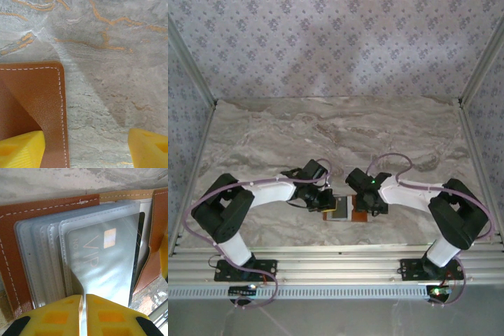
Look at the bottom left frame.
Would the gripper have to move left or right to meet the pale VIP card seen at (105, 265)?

The answer is right.

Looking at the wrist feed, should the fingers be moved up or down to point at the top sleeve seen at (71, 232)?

In the picture, up.

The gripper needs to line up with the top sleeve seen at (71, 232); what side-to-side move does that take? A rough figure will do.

My estimate is 6 millimetres to the left.

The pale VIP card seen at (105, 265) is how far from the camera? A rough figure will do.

94 millimetres, roughly.

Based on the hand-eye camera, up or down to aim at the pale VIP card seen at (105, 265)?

In the picture, up.

